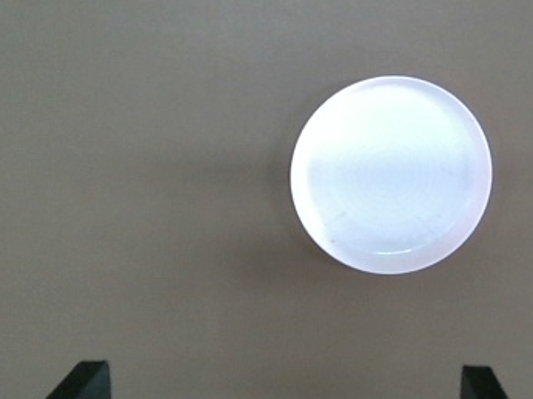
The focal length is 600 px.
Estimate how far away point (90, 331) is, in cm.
58.0
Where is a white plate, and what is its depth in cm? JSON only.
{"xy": [390, 179], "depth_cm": 55.8}
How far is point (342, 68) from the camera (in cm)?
54.4
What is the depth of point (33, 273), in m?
0.57
